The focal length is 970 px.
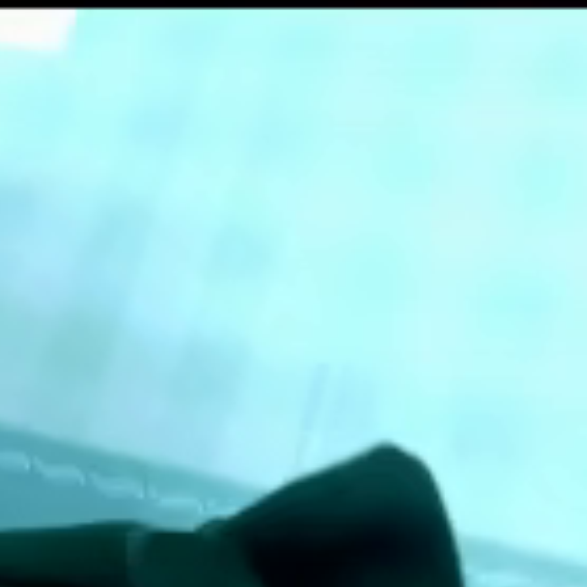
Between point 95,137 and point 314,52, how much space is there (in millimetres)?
146

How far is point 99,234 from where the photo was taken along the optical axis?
0.59 m

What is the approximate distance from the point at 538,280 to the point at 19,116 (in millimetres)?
338

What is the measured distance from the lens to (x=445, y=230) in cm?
57.8

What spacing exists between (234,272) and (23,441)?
0.520ft

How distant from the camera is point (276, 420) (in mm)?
539

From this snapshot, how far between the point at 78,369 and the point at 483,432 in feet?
0.75

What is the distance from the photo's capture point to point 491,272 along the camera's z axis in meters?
0.57

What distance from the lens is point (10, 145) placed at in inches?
24.51

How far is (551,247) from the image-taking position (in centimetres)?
57.0

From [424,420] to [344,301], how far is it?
0.08 metres

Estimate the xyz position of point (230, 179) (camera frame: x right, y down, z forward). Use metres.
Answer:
(-0.039, -0.069, 0.600)

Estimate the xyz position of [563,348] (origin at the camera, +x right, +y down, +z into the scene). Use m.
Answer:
(0.144, 0.031, 0.545)

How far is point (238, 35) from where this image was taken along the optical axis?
2.105ft

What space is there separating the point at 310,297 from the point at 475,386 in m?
0.10

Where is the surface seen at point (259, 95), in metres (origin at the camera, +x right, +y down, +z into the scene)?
(-0.022, -0.122, 0.624)

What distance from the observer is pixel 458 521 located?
51.1 cm

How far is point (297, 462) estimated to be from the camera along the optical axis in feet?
1.74
